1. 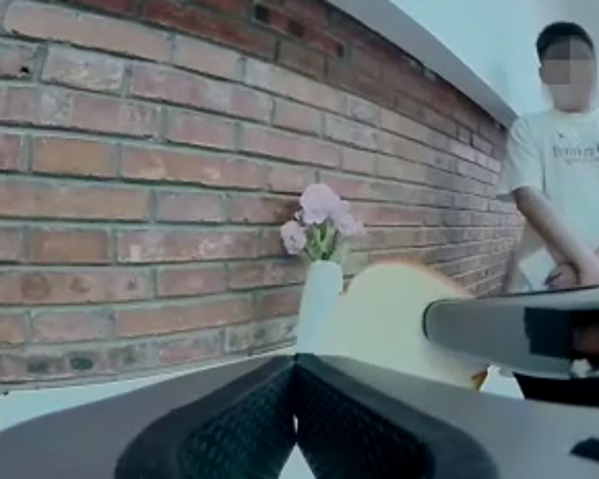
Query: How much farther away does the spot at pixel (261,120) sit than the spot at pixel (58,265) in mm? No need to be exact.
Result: Something like 148 millimeters.
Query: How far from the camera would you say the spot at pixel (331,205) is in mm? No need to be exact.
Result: The camera is 501 millimeters from the spot at pixel (331,205).
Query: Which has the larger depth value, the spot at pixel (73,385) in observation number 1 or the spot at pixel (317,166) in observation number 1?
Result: Probably the spot at pixel (317,166) in observation number 1.
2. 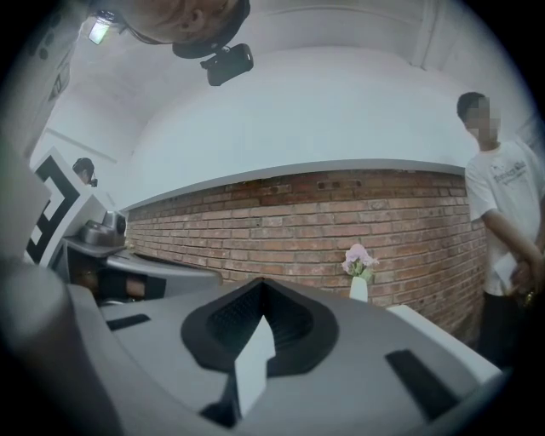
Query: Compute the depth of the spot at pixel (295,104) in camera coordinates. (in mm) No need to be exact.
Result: Around 580 millimeters.
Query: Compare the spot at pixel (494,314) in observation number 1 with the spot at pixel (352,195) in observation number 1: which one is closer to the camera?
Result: Looks like the spot at pixel (494,314) in observation number 1.
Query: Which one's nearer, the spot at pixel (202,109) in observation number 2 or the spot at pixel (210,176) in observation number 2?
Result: The nearer one is the spot at pixel (210,176) in observation number 2.
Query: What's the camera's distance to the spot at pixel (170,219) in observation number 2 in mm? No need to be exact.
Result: Depth: 869 millimeters.
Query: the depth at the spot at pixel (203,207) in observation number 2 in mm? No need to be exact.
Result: Depth: 784 millimeters.
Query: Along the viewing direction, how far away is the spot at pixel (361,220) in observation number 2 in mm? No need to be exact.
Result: It's about 527 millimeters away.
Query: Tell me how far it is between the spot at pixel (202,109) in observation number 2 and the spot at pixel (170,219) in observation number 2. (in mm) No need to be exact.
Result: Straight line: 910 millimeters.
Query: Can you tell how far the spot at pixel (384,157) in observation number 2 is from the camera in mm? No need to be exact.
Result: Roughly 412 millimeters from the viewpoint.
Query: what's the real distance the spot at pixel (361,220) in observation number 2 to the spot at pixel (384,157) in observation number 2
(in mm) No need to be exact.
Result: About 296 millimeters, straight-line.
